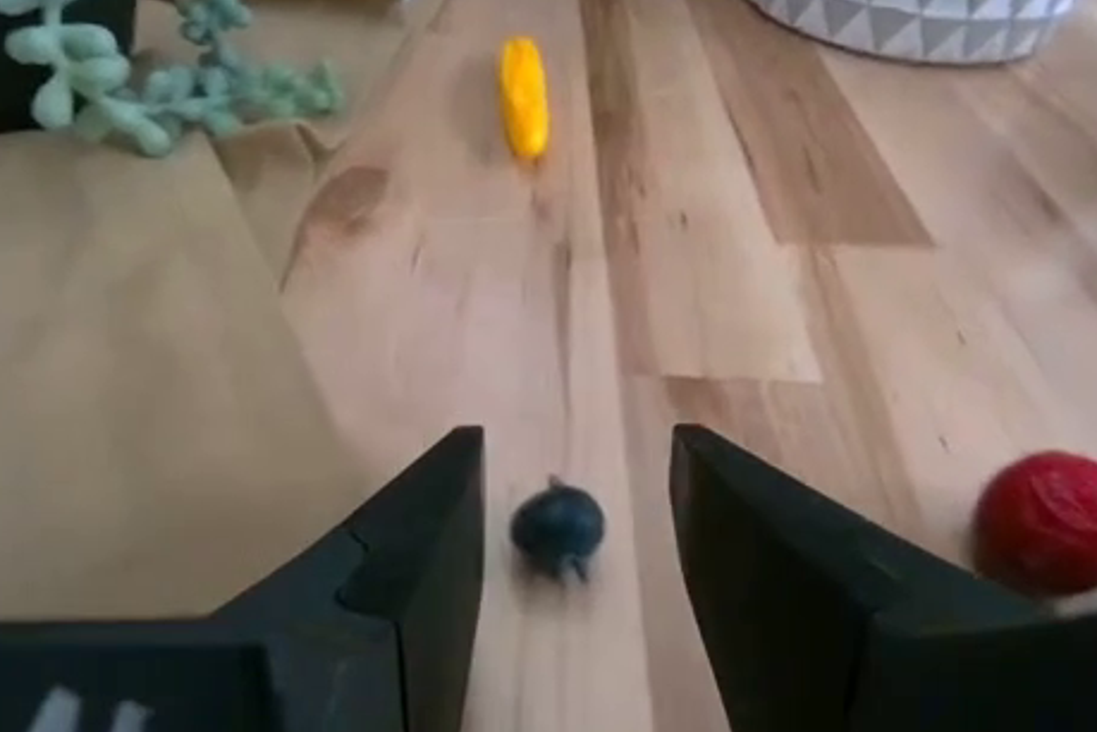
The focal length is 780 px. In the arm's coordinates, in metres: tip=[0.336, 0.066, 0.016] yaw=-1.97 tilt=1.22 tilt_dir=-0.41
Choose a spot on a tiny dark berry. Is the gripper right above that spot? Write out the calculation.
Tiny dark berry: at (560, 517)
Where the gripper would land: (575, 533)
Error right in the picture ≈ -0.002 m
Error up in the picture ≈ 0.002 m
Picture right, in the arm's axes = (cos(yaw), sin(yaw)) = (cos(-1.97), sin(-1.97)) = (-0.389, -0.921)
Picture up, in the arm's axes = (-sin(yaw), cos(yaw)) = (0.921, -0.389)
Move = error right × picture right + error up × picture up = -0.002 × (-0.389, -0.921) + 0.002 × (0.921, -0.389) = (0.003, 0.001) m
New position = tip + move = (0.336, 0.066) + (0.003, 0.001) = (0.339, 0.067) m
Length of the move = √(0.003² + 0.001²) = 0.003 m
Lined up (within 0.02 m)? 0.003 < 0.02, so yes
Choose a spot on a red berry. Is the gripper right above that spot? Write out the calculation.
Red berry: at (1059, 517)
Where the gripper would land: (575, 533)
Error right in the picture ≈ 0.075 m
Error up in the picture ≈ 0.000 m
Picture right, in the arm's axes = (cos(yaw), sin(yaw)) = (cos(-1.97), sin(-1.97)) = (-0.389, -0.921)
Picture up, in the arm's axes = (-sin(yaw), cos(yaw)) = (0.921, -0.389)
Move = error right × picture right + error up × picture up = 0.075 × (-0.389, -0.921) + 0.000 × (0.921, -0.389) = (-0.029, -0.069) m
New position = tip + move = (0.336, 0.066) + (-0.029, -0.069) = (0.307, -0.003) m
Length of the move = √((-0.029)² + (-0.069)²) = 0.075 m
Lined up (within 0.02 m)? 0.075 ≥ 0.02, so no
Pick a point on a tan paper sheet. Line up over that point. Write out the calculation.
Tan paper sheet: at (34, 431)
Where the gripper would land: (575, 533)
Error right in the picture ≈ -0.095 m
Error up in the picture ≈ 0.021 m
Picture right, in the arm's axes = (cos(yaw), sin(yaw)) = (cos(-1.97), sin(-1.97)) = (-0.389, -0.921)
Picture up, in the arm's axes = (-sin(yaw), cos(yaw)) = (0.921, -0.389)
Move = error right × picture right + error up × picture up = -0.095 × (-0.389, -0.921) + 0.021 × (0.921, -0.389) = (0.056, 0.079) m
New position = tip + move = (0.336, 0.066) + (0.056, 0.079) = (0.392, 0.145) m
Length of the move = √(0.056² + 0.079²) = 0.097 m
Lined up before moving (within 0.02 m)? 0.097 ≥ 0.02, so no
